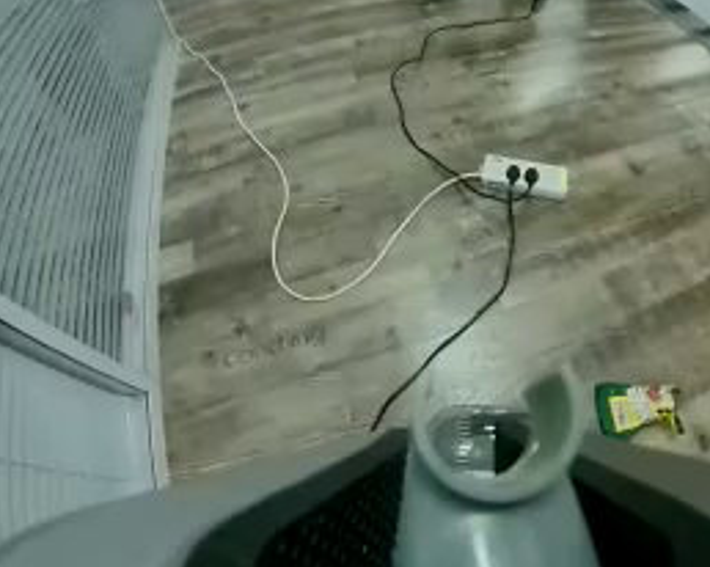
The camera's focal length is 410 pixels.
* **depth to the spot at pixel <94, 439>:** 674 mm
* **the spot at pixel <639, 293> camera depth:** 749 mm
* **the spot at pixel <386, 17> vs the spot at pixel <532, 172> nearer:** The spot at pixel <532, 172>
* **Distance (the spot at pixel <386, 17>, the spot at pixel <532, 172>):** 927 mm
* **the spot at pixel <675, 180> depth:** 846 mm
